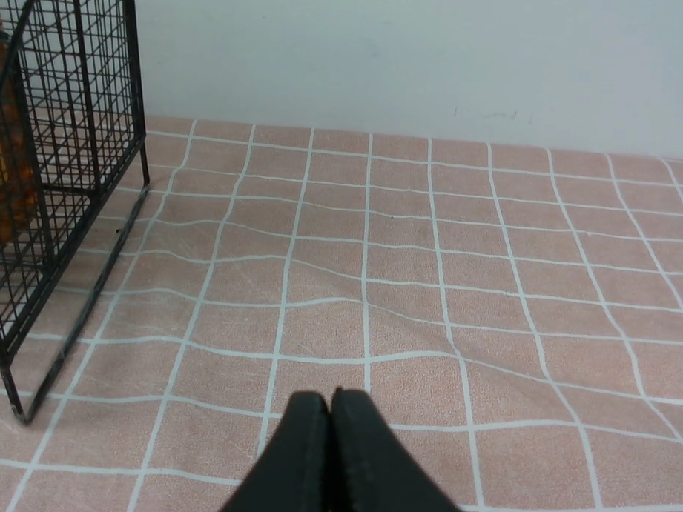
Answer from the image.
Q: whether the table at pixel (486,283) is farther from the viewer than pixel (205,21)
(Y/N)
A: N
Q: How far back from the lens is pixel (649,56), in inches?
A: roughly 22 inches
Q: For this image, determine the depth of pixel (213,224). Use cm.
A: roughly 46 centimetres
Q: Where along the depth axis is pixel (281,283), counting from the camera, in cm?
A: roughly 41 centimetres
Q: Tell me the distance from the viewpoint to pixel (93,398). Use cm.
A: roughly 31 centimetres
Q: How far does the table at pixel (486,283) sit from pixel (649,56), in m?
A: roughly 0.26 metres
